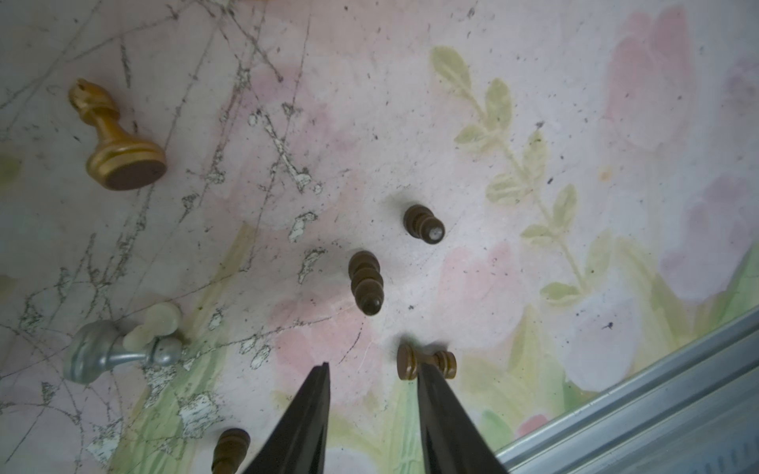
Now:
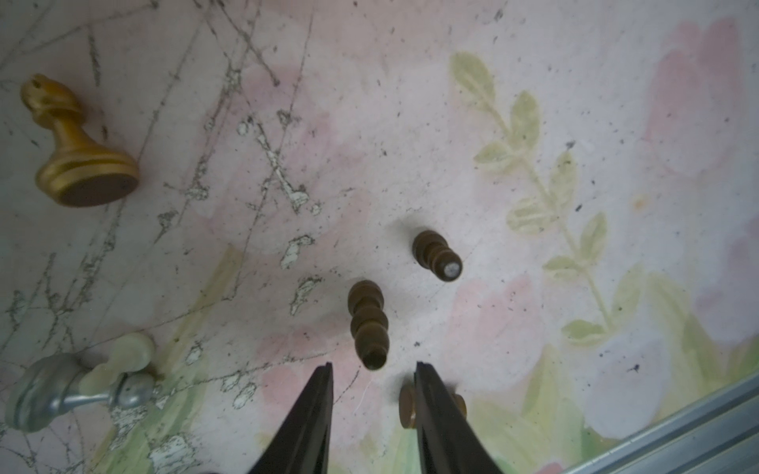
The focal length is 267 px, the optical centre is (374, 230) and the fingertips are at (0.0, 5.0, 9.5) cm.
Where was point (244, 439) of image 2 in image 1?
[261, 396]
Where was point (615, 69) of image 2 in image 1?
[576, 56]
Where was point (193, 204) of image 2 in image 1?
[212, 187]
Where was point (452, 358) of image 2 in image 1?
[443, 320]
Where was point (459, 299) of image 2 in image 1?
[447, 266]
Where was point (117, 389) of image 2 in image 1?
[152, 349]
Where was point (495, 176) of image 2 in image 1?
[474, 154]
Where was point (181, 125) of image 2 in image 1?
[200, 118]
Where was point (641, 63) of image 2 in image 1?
[599, 50]
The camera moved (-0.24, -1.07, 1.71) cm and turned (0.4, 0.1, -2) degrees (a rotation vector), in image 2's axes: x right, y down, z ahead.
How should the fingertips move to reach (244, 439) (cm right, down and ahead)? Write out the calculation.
Match in image 1: (261, 396)
Lens distortion: small
Without the rotation = (261, 396) rotated by (-0.4, -0.1, 2) degrees = (254, 395)
Disparity in y = 395 - 439 = -44 px
Pixels from centre = 395 - 230 = 165 px
Depth = (focal length * move down - pixels from centre * move ahead) / disparity = (267 * (-1.07) - 165 * 1.71) / (-44) = (-285.69 - 282.15) / (-44) = -567.84 / (-44) = 12.9 cm
Right of the camera: about -6.3 cm
Down from the camera: about 9.5 cm
From the fingertips = (right, down, depth) - fingertips = (-6.3, 9.5, 12.9) - (0.0, 5.0, 9.5) = (-6.3, 4.5, 3.4) cm
Is that point where the fingertips would close? no
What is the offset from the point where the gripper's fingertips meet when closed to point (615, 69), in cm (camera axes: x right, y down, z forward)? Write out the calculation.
Match in image 1: (576, 56)
Lens distortion: small
Without the rotation = (576, 56) rotated by (-0.4, -0.1, 2) degrees = (580, 66)
Disparity in x = 580 - 615 = -35 px
Pixels from centre = 580 - 374 = 206 px
Depth = (focal length * move right - pixels from centre * move ahead) / disparity = (267 * (-0.24) - 206 * 1.71) / (-35) = (-64.08 - 352.26) / (-35) = -416.34 / (-35) = 11.9 cm
Right of the camera: about 10.8 cm
Down from the camera: about -6.8 cm
From the fingertips = (right, down, depth) - fingertips = (10.8, -6.8, 11.9) - (0.0, 5.0, 9.5) = (10.8, -11.8, 2.4) cm
Is that point where the fingertips would close? no
